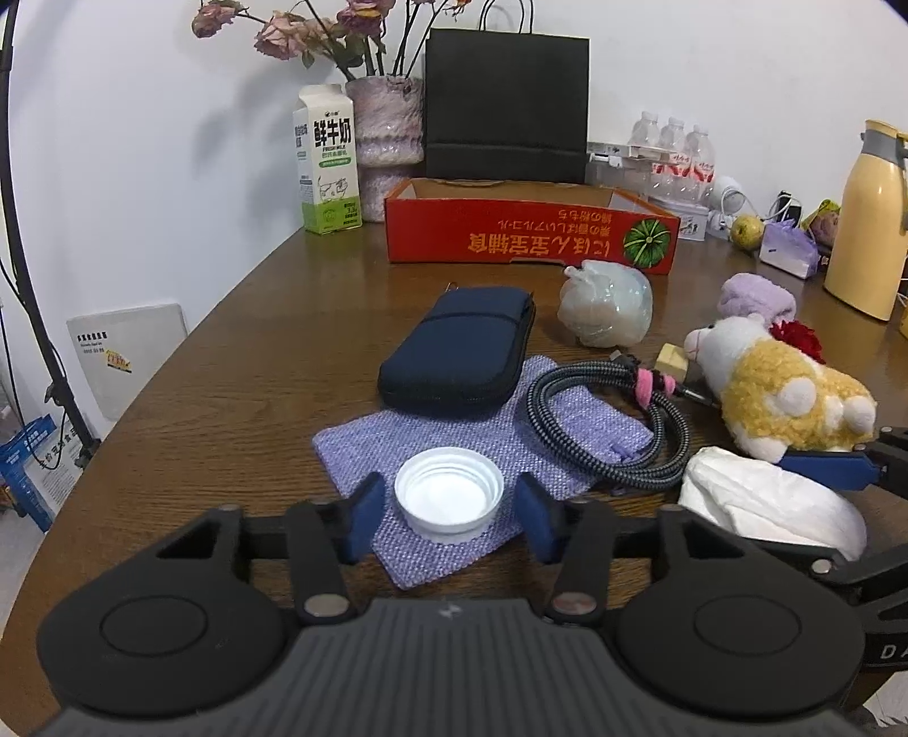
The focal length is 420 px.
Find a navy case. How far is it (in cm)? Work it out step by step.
Location: (458, 364)
Edges: (407, 337), (521, 364)
Apparent size = √((521 - 407)² + (364 - 337)²) = 117 px
Real size ≈ 6.4 cm
Distance from the camera = focal length × real size / apparent size = 420 × 6.4 / 117 = 23.0 cm
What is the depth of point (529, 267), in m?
0.432
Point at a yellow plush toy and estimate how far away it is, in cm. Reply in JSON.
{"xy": [780, 400], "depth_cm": 15.7}
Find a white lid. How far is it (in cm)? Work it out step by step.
Location: (449, 492)
Edges: (398, 470), (493, 514)
Apparent size = √((493 - 398)² + (514 - 470)²) = 105 px
Real size ≈ 3.9 cm
Distance from the camera = focal length × real size / apparent size = 420 × 3.9 / 105 = 15.6 cm
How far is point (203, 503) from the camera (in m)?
0.163
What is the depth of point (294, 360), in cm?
27.2
